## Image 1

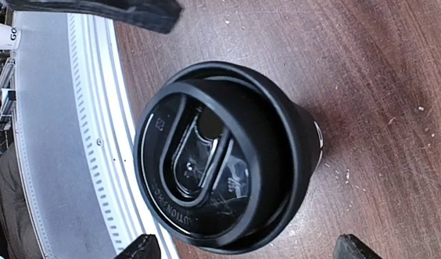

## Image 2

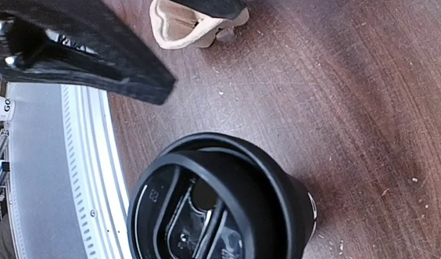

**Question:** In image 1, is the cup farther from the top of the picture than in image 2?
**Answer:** no

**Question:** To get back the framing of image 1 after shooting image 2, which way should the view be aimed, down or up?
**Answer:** down

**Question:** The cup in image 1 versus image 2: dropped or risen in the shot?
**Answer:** risen

